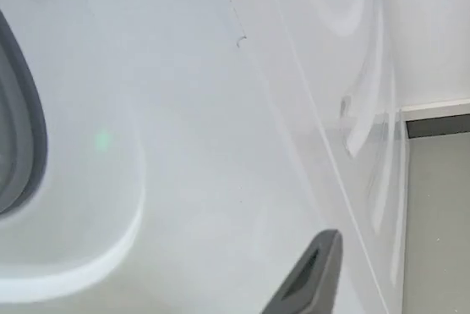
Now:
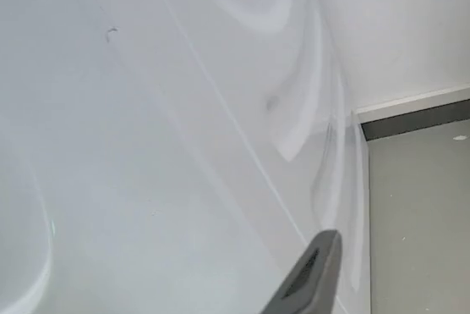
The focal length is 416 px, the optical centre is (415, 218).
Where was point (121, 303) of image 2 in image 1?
[191, 273]
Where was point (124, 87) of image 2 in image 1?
[242, 86]
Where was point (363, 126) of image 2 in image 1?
[408, 124]
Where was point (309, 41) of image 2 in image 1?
[374, 41]
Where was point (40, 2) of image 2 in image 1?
[185, 6]
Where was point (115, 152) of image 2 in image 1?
[220, 141]
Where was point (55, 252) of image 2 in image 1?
[144, 221]
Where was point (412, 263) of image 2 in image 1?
[445, 263]
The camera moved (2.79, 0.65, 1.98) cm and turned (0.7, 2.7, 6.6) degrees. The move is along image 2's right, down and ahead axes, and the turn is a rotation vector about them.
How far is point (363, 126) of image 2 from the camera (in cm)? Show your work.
Same point in image 1: (408, 124)
Lens distortion: small
Corrected for the turn = (408, 124) rotated by (-0.7, -2.7, -6.6) degrees = (378, 132)
Shift in x = 378 - 363 = 15 px
Pixels from centre = 378 - 415 = -37 px
Depth = (focal length * move right - pixels from centre * move ahead) / shift = (416 * 2.79 - (-37) * 1.98) / 15 = (1160.64 - (-73.26)) / 15 = 1233.9 / 15 = 82.3 cm
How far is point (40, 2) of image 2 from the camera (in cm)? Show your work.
Same point in image 1: (185, 6)
Lens distortion: too large to triangulate
Estimated depth ~ 15.8 cm
